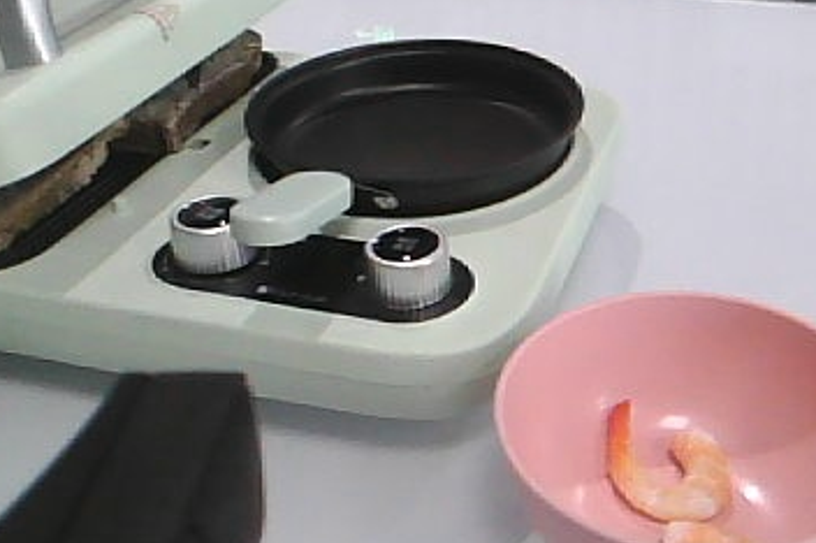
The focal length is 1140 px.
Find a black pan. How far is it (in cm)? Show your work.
Location: (441, 126)
Endpoints: (246, 127), (576, 127)
Apparent size = 576 − 246 = 330 px
Real size ≈ 15.5 cm
Distance from the camera = focal length × real size ÷ apparent size = 1140 × 15.5 ÷ 330 = 53.5 cm
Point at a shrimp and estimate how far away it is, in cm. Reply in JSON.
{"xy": [698, 497], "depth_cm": 40.1}
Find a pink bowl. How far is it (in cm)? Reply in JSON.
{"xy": [736, 370], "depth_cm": 42.7}
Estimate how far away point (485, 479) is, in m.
0.432
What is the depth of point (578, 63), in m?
0.801
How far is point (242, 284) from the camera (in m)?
0.445
